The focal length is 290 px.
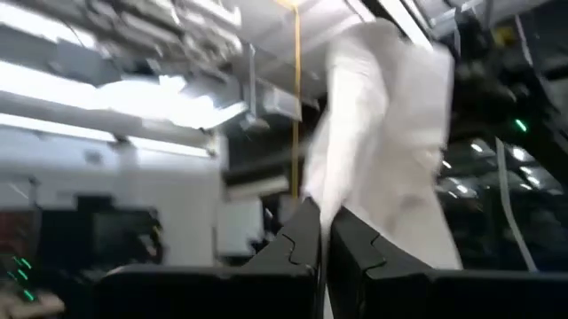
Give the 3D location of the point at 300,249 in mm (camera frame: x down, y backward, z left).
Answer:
(20, -66, -3)

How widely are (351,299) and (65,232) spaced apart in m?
3.26

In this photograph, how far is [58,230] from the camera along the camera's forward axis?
257.2cm

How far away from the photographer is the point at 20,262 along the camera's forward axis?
2414 millimetres

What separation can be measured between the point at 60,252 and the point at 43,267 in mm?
170

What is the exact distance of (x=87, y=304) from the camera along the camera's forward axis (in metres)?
2.40

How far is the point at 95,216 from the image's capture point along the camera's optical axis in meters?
2.56

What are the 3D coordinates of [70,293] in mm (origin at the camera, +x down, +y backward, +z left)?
(1104, -2388, 1815)

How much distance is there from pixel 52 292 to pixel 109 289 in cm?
320.9

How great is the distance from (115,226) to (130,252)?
0.925 ft

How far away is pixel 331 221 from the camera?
0.09m

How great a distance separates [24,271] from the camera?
2396 millimetres

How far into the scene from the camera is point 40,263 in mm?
2472

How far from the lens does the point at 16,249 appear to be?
2.45 meters

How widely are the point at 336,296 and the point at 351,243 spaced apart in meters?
0.02

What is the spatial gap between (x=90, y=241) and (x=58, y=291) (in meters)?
0.45

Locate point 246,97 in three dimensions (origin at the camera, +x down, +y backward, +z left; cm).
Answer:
(-80.8, -354.2, 49.5)

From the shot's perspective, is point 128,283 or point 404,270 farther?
point 404,270

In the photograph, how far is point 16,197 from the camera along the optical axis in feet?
8.84

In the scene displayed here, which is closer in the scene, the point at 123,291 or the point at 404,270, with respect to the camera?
the point at 123,291
